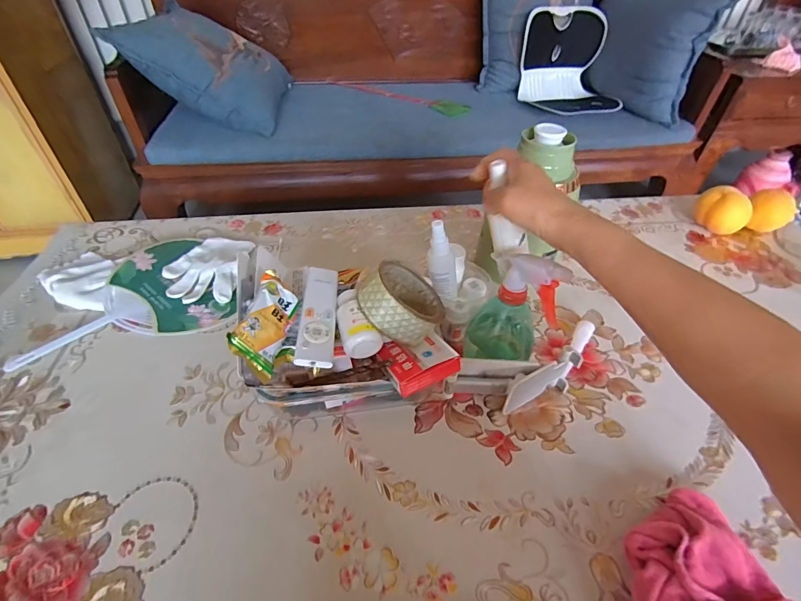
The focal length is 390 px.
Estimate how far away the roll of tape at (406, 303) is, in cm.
42.6
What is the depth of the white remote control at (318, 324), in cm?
41.5
